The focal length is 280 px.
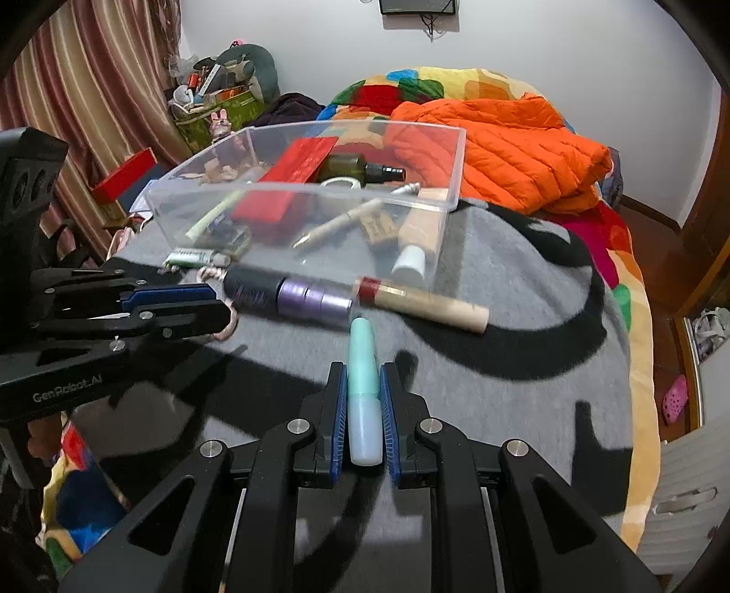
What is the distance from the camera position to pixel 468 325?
0.154 meters

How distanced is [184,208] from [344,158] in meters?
0.156

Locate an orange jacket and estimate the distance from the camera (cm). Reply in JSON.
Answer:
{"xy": [497, 146], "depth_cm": 38.5}

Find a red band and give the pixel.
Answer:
[369,290]

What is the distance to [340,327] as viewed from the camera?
0.168 m

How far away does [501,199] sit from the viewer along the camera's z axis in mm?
367

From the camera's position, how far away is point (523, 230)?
0.198 metres

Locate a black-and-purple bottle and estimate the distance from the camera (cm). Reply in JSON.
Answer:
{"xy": [288, 292], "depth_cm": 16.1}

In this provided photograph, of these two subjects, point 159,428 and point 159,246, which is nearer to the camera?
point 159,428

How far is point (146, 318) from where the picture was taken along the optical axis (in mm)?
99

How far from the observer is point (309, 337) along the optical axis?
6.48 inches

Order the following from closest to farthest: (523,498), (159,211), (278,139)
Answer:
(523,498), (159,211), (278,139)

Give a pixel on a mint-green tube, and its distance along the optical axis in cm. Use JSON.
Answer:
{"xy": [363, 365], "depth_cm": 12.2}

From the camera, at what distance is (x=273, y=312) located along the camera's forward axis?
0.569ft

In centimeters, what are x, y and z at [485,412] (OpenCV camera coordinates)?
(6.5, 5.6, 12.7)

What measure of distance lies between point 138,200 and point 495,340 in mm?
1092

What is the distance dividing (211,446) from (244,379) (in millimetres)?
86

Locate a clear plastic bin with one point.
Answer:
[301, 194]

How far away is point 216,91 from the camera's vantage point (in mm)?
1221

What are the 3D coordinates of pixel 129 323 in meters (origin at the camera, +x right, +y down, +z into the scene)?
(-0.098, 0.009, 0.091)

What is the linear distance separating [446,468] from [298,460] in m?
0.040

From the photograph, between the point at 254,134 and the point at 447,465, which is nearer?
the point at 447,465

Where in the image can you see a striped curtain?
(91, 101)
